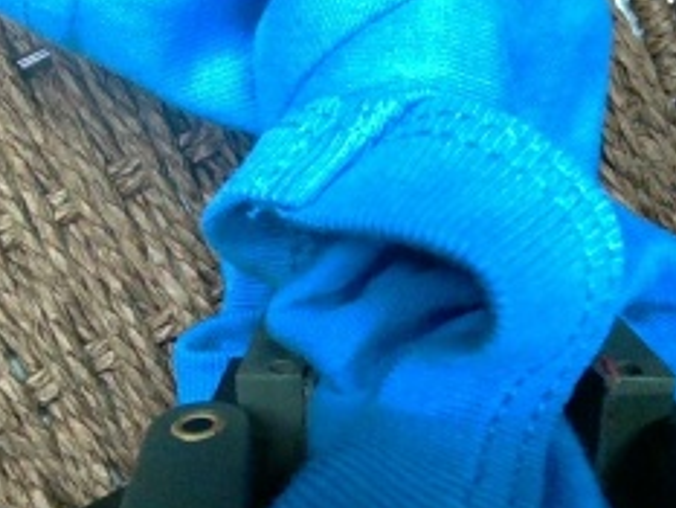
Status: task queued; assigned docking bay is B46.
**The blue cloth located at 433,300 is how far from the camera, in cm?**
7.3

**Give me the depth of the surface at 195,103. [cm]**
9.2

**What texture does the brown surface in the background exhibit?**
Woven, rope-like texture

**Of the surface at 62,413 and the surface at 578,216, which is a longer way from the camera?**
surface at 62,413

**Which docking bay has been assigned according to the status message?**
B46

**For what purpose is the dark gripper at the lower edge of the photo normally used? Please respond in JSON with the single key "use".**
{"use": "grasping and holding objects"}

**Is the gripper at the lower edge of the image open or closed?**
Open

**Determine whether the surface at 105,483 is positioned at a distance of less than 30 cm from the camera. (yes/no)**
yes

